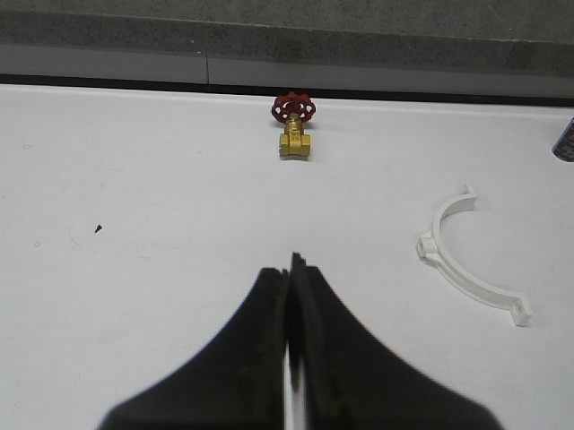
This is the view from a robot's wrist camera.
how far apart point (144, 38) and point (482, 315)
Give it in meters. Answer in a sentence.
Measured point to point, point (144, 38) and point (482, 315) are 0.459 metres apart.
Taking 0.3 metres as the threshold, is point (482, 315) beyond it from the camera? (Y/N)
Y
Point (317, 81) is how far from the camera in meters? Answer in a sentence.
The z-distance from the camera to point (317, 81) is 0.573 metres.
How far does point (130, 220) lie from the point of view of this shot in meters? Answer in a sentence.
Seen from the camera, point (130, 220) lies at a depth of 0.420 metres.
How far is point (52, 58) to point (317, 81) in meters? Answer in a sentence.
Point (52, 58) and point (317, 81) sit about 0.326 metres from each other.
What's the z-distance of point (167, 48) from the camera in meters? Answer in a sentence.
By my estimate, point (167, 48) is 0.527 metres from the camera.
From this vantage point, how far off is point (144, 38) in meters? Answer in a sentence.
The camera is separated from point (144, 38) by 0.516 metres.
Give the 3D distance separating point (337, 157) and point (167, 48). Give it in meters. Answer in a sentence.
Point (337, 157) and point (167, 48) are 0.241 metres apart.
